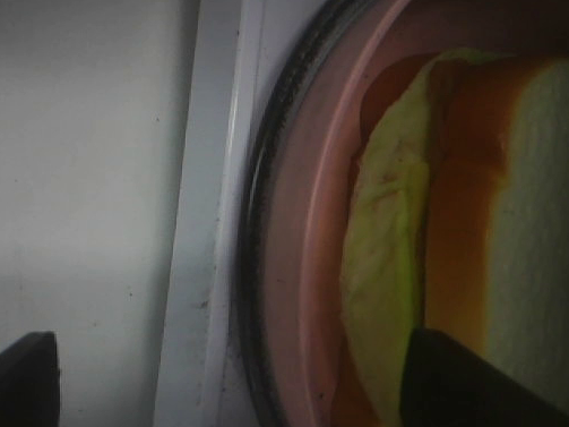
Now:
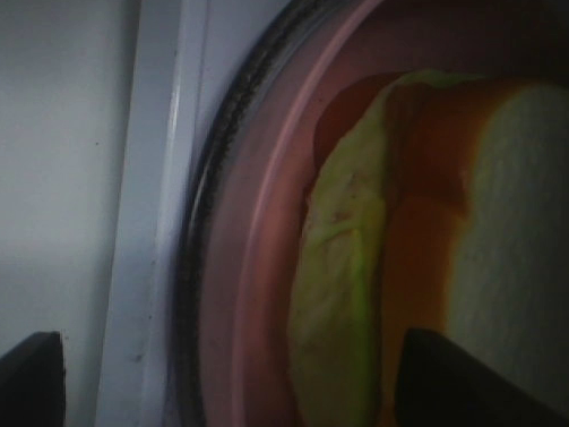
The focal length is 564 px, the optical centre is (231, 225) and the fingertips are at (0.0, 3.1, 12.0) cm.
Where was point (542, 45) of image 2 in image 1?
[568, 28]
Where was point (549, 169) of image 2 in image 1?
out of view
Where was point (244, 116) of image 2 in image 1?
[299, 89]
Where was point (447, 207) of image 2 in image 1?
[486, 167]
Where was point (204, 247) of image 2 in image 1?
[266, 206]
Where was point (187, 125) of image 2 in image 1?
[247, 98]
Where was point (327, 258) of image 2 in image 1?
[376, 216]
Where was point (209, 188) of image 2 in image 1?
[269, 154]
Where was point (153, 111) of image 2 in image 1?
[214, 89]
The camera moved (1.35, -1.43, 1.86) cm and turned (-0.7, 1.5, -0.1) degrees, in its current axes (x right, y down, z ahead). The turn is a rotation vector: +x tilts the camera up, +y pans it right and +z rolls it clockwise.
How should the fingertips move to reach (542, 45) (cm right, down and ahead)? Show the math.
In image 1: (568, 28)
Lens distortion: small
Without the rotation = (568, 28) rotated by (0.7, -1.5, 0.1) degrees = (550, 24)
Parallax in y = 24 - 45 = -21 px
Pixels from centre = 24 - 225 = -201 px
Depth = (focal length × move down - pixels from centre × move ahead) / parallax = (564 × (-1.43) - (-201) × 1.86) / (-21) = (-806.52 - (-373.86)) / (-21) = -432.66 / (-21) = 20.6 cm
Right of the camera ≈ 11.2 cm
Down from the camera ≈ -6.5 cm
Offset = (right, down, depth) - fingertips = (11.2, -6.5, 20.6) - (0.0, 3.1, 12.0) = (11.2, -9.6, 8.6) cm
Would the fingertips close on that exact spot? no
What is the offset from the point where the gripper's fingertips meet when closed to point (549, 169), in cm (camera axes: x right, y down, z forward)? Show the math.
In image 1: out of view, so can't triangulate
Depth by eye ≈ 17.3 cm
Right of the camera ≈ 9.6 cm
Down from the camera ≈ -1.7 cm
Offset = (right, down, depth) - fingertips = (9.6, -1.7, 17.3) - (0.0, 3.1, 12.0) = (9.6, -4.8, 5.3) cm
Would the fingertips close on that exact spot? no
